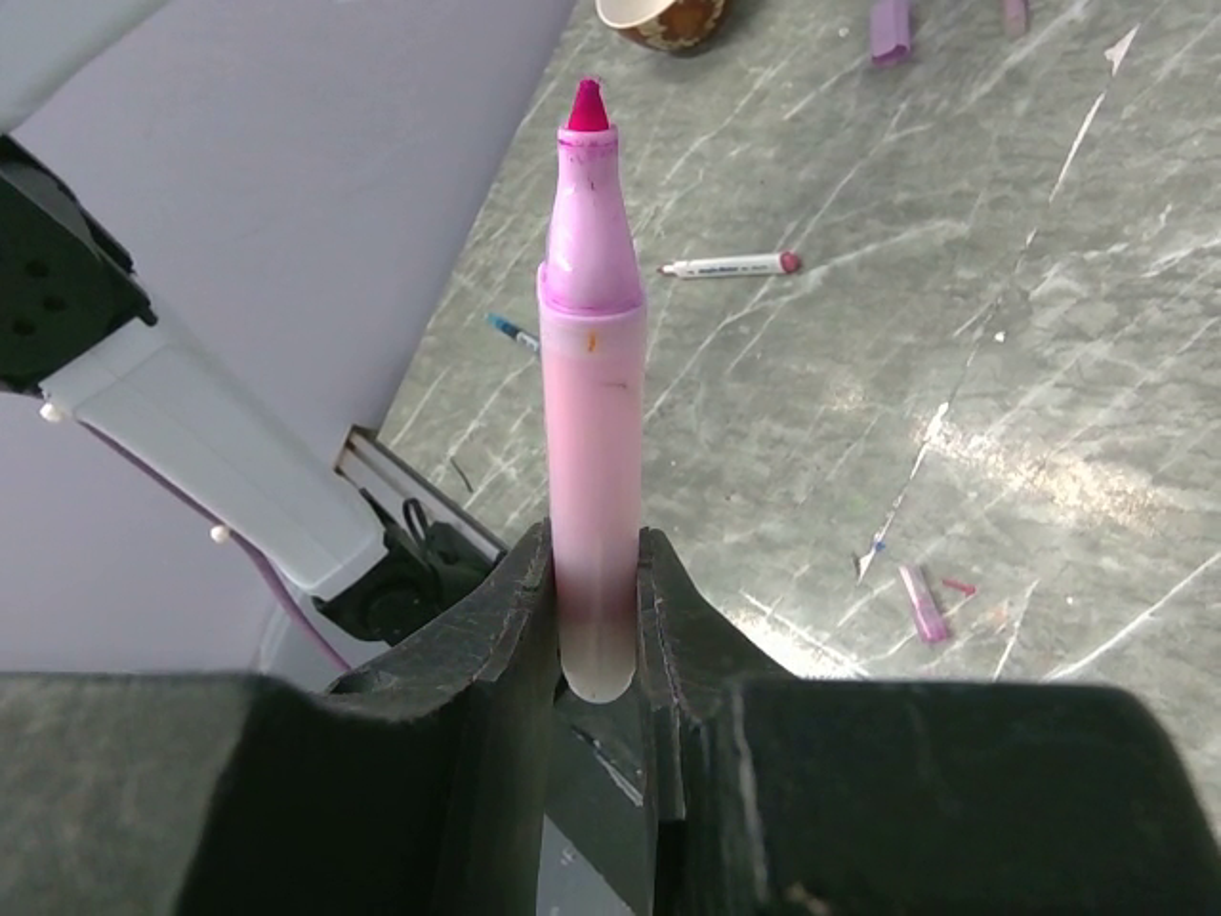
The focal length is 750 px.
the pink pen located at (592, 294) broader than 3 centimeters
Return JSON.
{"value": false}
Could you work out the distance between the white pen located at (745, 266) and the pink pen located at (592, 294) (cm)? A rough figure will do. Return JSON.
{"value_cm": 42}
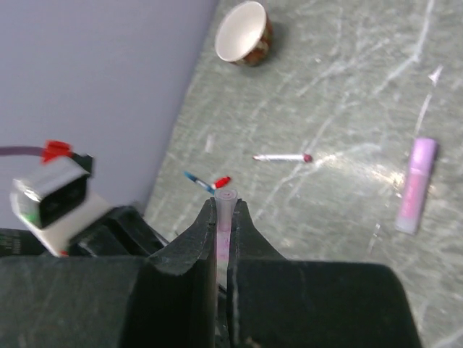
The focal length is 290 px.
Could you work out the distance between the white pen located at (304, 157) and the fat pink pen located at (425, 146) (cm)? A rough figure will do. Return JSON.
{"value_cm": 16}
